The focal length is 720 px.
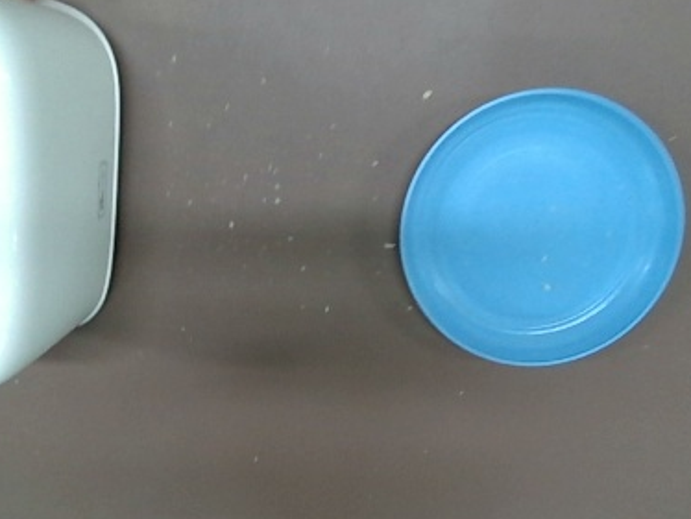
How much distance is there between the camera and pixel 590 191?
518 millimetres

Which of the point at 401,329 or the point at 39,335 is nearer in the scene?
the point at 39,335

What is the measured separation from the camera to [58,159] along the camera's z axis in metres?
0.41

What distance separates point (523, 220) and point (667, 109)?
0.411 ft

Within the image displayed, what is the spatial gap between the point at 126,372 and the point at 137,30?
257mm

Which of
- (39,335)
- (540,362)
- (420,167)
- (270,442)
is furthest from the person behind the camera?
(270,442)

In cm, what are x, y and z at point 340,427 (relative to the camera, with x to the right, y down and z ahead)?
(-0.4, 13.6, 57.1)

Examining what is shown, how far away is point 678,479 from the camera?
576 millimetres

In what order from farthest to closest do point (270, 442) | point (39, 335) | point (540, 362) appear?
point (270, 442)
point (540, 362)
point (39, 335)

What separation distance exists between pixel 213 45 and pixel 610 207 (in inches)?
12.00

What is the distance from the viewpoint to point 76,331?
55.4cm

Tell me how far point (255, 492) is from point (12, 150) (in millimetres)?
347

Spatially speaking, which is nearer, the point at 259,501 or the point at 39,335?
the point at 39,335

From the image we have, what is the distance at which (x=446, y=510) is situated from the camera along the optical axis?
587 mm

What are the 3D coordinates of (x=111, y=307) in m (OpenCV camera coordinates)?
(-0.180, 0.038, 0.550)

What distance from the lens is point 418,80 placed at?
50.7 centimetres

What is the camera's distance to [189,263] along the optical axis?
541mm

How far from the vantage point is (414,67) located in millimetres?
505

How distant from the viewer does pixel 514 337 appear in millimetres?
539

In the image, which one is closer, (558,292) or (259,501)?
(558,292)

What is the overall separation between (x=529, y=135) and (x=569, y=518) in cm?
31.8

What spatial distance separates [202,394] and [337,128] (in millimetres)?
234

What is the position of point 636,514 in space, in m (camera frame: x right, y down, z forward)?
(0.242, 0.212, 0.584)
